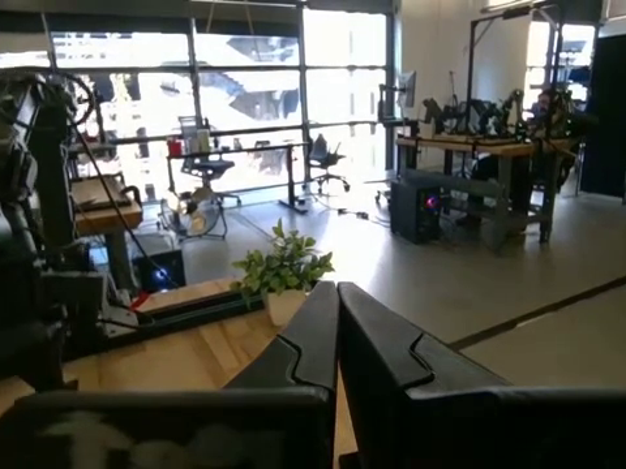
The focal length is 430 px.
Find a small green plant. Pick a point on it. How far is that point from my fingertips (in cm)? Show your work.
Where the fingertips would meet: pixel (345, 303), depth ≈ 10.9 cm
Small green plant: pixel (287, 269), depth ≈ 69.8 cm
Ahead = object depth − fingertip depth = 69.8 − 10.9 = 58.9 cm
Right of the fingertips ≈ -3.8 cm
Down from the fingertips ≈ 4.3 cm
Total distance = √(ahead² + right² + down²) = √(58.9² + (-3.8)² + 4.3²) = 59.2 cm
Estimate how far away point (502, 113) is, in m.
3.423
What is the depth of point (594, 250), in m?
3.313
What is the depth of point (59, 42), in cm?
410.6
